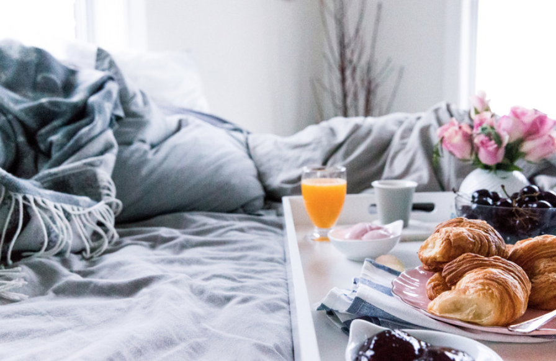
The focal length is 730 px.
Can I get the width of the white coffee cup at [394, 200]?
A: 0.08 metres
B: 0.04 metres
A
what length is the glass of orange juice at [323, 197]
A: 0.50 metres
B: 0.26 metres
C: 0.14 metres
C
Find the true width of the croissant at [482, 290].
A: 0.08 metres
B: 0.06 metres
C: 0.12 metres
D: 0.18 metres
A
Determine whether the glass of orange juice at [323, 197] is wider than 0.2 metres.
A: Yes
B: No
B
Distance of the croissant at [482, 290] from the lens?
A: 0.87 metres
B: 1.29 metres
A
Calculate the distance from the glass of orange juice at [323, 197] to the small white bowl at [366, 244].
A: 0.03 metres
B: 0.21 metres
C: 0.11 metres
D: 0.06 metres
B
